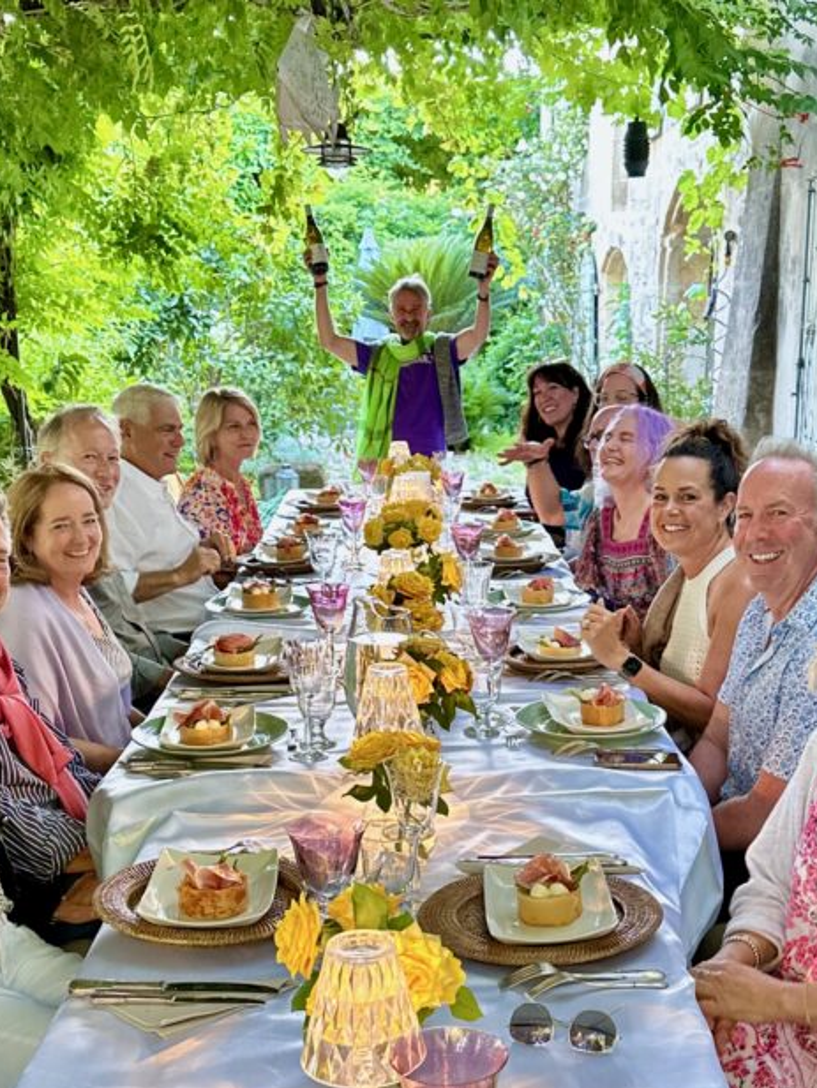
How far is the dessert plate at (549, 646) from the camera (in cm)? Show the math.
Endpoints: (515, 644), (587, 645)
Actual size ≈ 15.9 cm
Apparent size = sqrt((587 - 515)^2 + (645 - 644)^2) = 72 px
Focal length ≈ 1220 px
Distance from the camera = focal length * actual size / apparent size = 1220 * 15.9 / 72 = 269.4 cm
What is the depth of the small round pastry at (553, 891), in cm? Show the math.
Endpoints: (548, 853), (548, 927)
Actual size ≈ 8.8 cm
Apparent size = 927 - 853 = 74 px
Distance from the camera = focal length * actual size / apparent size = 1220 * 8.8 / 74 = 145.1 cm
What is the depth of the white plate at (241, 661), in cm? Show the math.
Endpoints: (200, 662), (282, 665)
Actual size ≈ 17.6 cm
Apparent size = sqrt((282 - 200)^2 + (665 - 662)^2) = 82 px
Distance from the camera = focal length * actual size / apparent size = 1220 * 17.6 / 82 = 261.9 cm
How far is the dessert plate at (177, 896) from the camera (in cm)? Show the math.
Endpoints: (142, 894), (276, 891)
Actual size ≈ 17.2 cm
Apparent size = sqrt((276 - 142)^2 + (894 - 891)^2) = 134 px
Distance from the camera = focal length * actual size / apparent size = 1220 * 17.2 / 134 = 156.6 cm
